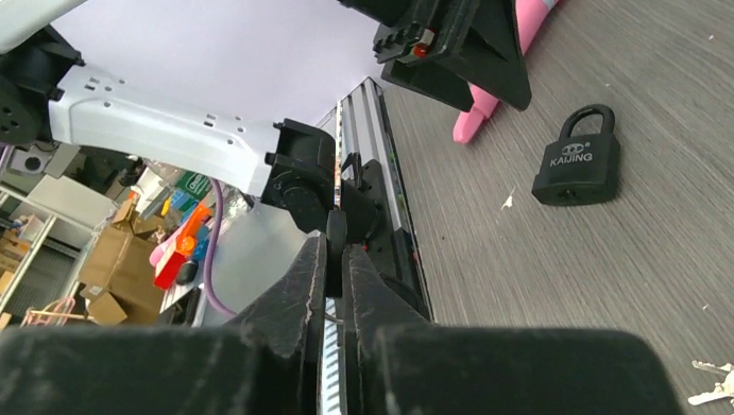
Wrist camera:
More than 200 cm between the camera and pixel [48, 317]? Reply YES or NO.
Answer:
YES
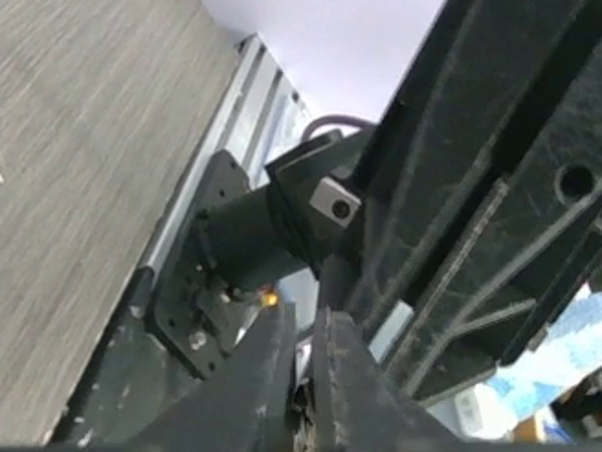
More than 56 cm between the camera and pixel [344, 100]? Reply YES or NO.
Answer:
YES
